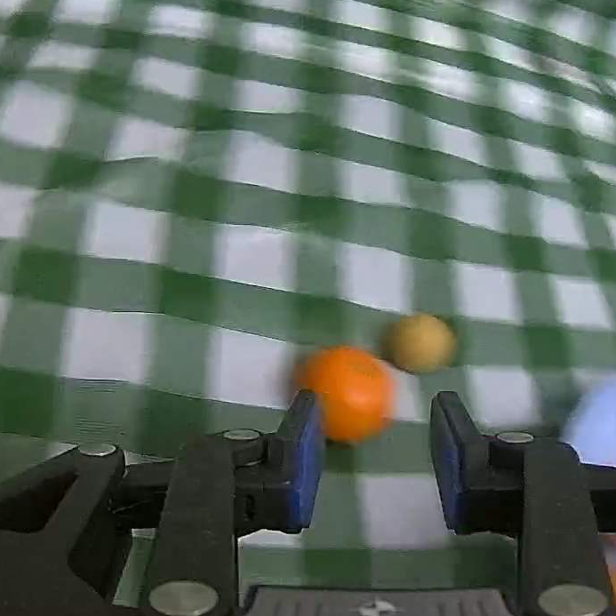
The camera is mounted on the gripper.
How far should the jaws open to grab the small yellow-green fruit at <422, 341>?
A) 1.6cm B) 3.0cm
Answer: B
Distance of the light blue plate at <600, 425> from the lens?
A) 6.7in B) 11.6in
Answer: B
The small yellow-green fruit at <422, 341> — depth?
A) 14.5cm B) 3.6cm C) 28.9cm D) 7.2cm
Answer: C
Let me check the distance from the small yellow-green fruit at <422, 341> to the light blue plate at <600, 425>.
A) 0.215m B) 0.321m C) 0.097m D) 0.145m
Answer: C
